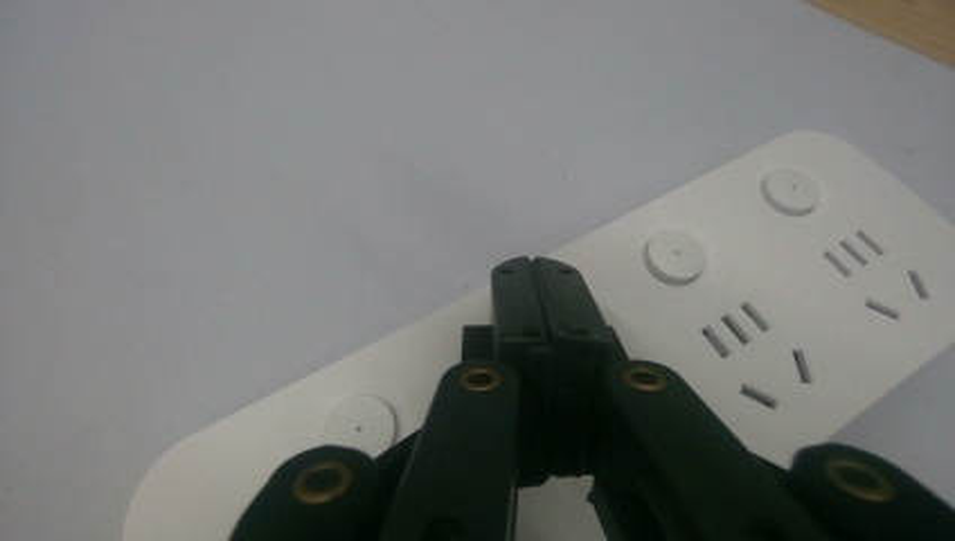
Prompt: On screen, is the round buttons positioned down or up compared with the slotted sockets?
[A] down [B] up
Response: [B] up

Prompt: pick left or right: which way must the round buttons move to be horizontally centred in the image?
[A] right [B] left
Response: [B] left

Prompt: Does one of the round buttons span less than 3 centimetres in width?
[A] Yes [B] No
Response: [A] Yes

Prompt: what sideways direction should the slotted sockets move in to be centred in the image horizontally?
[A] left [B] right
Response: [A] left

